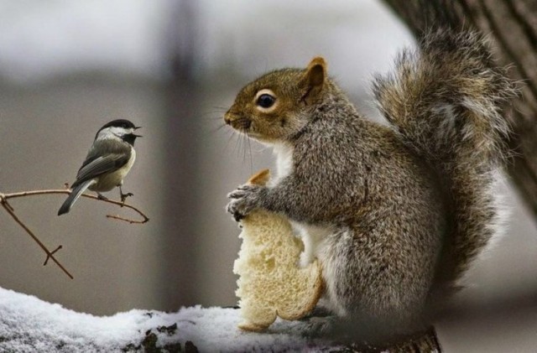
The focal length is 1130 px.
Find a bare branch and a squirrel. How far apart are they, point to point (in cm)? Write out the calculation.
Bare branch: at (82, 195), depth ≈ 67.1 cm
Squirrel: at (385, 174), depth ≈ 88.2 cm
Gap across the image ≈ 20.3 cm
Depth gap = 88.2 - 67.1 = 21.1 cm
Distance = √(gap across the image² + depth gap²) = √(20.3² + 21.1²) = 29.3 cm
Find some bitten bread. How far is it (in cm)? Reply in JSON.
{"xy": [272, 270], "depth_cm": 80.8}
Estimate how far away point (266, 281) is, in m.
0.806
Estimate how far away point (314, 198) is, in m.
0.886
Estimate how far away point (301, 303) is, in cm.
79.4
